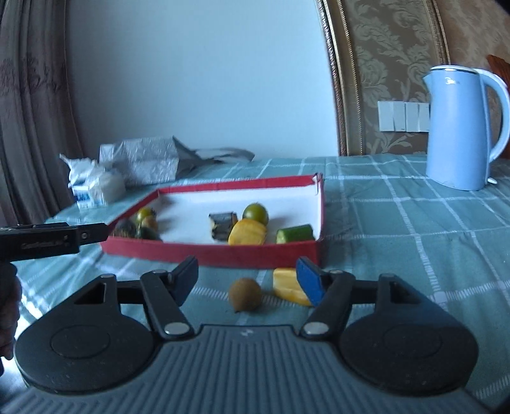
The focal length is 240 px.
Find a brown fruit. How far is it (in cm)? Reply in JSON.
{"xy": [244, 298], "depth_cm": 18.4}
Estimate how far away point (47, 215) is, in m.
0.787
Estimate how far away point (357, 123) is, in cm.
60.4
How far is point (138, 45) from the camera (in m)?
0.765
